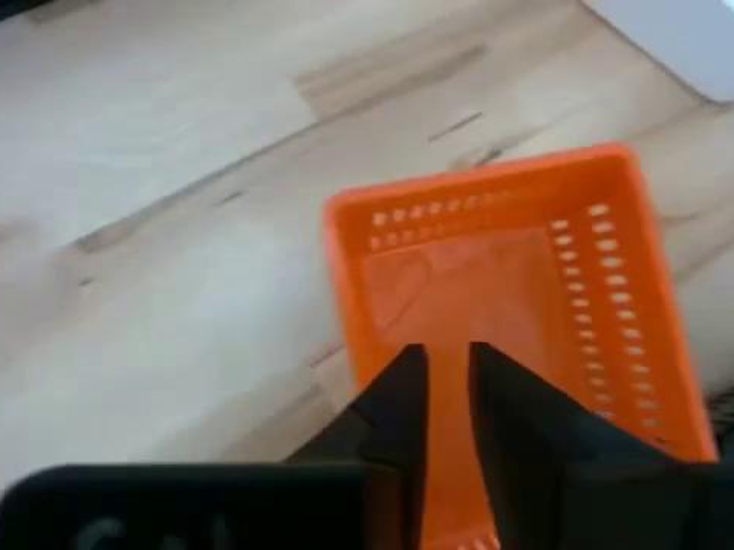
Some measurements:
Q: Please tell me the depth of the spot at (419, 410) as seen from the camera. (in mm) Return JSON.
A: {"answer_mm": 75}
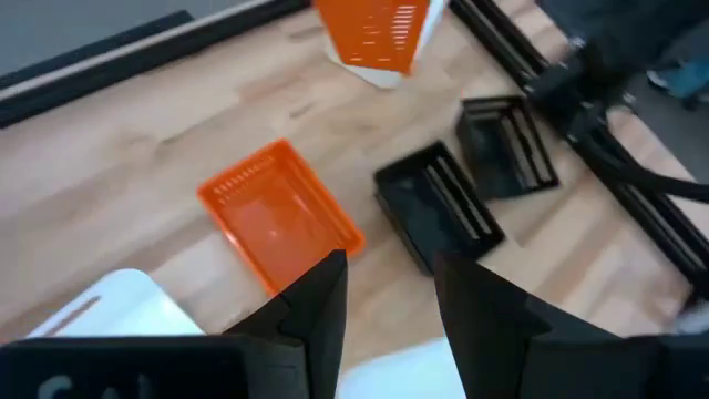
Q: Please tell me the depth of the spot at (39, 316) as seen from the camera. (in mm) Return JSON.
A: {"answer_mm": 348}
